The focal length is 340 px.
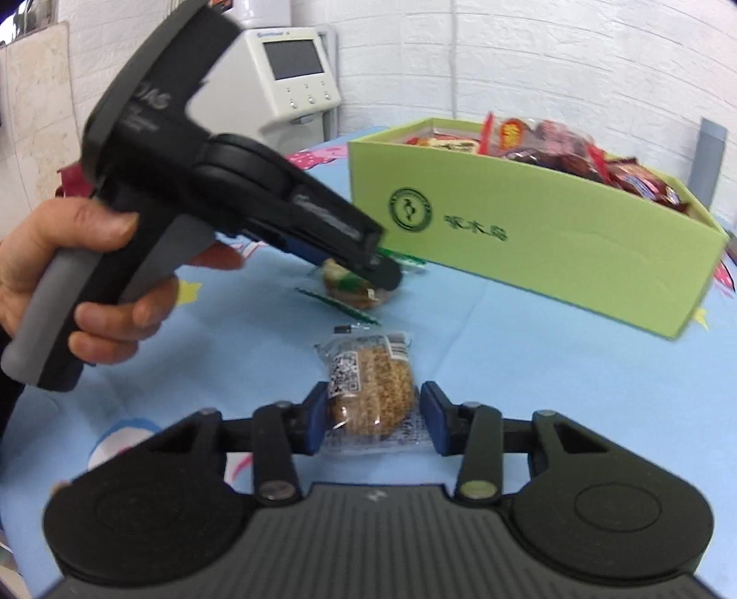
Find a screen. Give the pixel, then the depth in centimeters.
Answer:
(294, 69), 59.3 centimeters

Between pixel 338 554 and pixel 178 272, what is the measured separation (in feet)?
0.993

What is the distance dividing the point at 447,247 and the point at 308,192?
6.03 inches

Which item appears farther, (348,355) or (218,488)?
(348,355)

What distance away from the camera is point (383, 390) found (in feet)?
0.437

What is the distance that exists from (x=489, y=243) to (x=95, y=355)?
24.6 cm

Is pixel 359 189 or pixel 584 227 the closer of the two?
pixel 584 227

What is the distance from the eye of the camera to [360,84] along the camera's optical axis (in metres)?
0.695

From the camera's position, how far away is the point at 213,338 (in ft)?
0.683

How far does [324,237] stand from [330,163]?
426 mm

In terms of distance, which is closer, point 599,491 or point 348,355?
point 599,491

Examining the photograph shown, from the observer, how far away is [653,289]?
178 mm

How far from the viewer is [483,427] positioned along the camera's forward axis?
0.082m

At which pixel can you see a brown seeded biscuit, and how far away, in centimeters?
[368,382], 13.6 centimeters

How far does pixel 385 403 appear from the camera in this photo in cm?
13.0

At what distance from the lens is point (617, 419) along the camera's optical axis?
149 millimetres

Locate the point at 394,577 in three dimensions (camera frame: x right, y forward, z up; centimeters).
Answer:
(0.2, 3.7, -3.7)

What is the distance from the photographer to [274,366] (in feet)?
0.625

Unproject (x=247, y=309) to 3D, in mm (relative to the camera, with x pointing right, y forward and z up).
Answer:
(-94, 230, -2)
